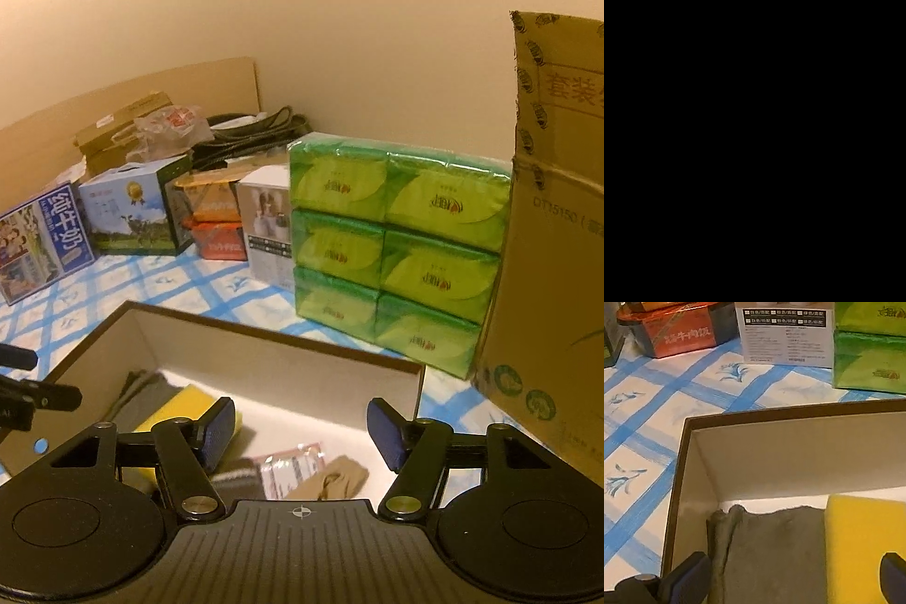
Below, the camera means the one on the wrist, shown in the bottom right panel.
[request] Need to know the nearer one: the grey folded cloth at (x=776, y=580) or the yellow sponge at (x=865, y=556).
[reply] the yellow sponge
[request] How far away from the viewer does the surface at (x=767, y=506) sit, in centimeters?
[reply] around 37.1 cm
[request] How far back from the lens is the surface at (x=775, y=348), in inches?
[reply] around 20.2 in
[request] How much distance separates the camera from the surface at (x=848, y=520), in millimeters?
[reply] around 289 mm
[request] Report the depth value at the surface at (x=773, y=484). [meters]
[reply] around 0.360 m
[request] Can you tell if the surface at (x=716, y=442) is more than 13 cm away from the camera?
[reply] yes
